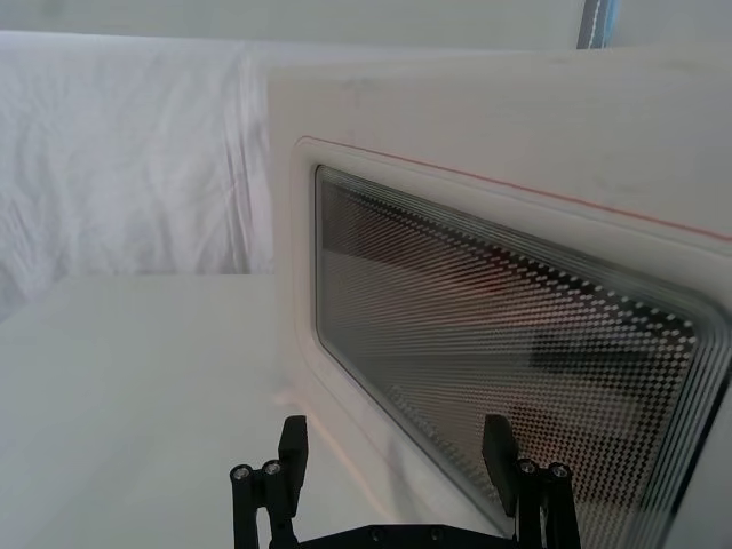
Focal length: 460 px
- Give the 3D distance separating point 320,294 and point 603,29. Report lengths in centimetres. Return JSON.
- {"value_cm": 84.6}
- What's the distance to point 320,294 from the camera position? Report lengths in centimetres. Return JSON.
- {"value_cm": 31.5}
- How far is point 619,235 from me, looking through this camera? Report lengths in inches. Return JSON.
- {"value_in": 5.2}
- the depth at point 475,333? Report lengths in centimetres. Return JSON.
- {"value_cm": 19.5}
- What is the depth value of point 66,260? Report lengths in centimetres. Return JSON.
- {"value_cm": 66.6}
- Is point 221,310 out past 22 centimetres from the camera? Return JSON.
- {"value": true}
